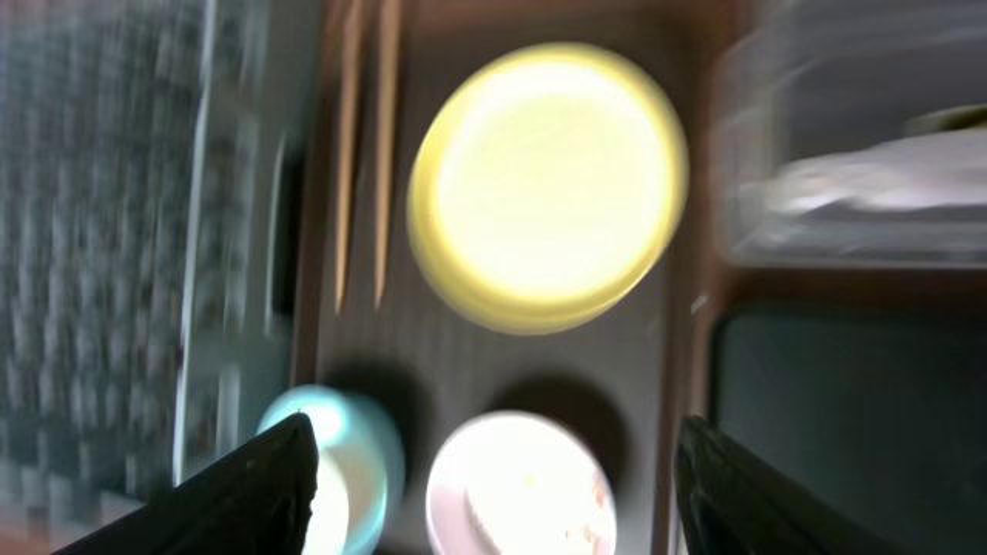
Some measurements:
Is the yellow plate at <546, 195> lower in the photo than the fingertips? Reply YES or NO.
NO.
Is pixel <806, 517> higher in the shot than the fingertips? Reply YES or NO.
NO.
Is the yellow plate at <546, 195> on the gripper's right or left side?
right
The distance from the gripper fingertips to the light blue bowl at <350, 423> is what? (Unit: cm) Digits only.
28.1
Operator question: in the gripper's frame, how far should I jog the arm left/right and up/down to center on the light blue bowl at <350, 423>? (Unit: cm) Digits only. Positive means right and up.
[-9.8, -16.8]
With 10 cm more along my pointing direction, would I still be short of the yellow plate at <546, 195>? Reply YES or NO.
YES.
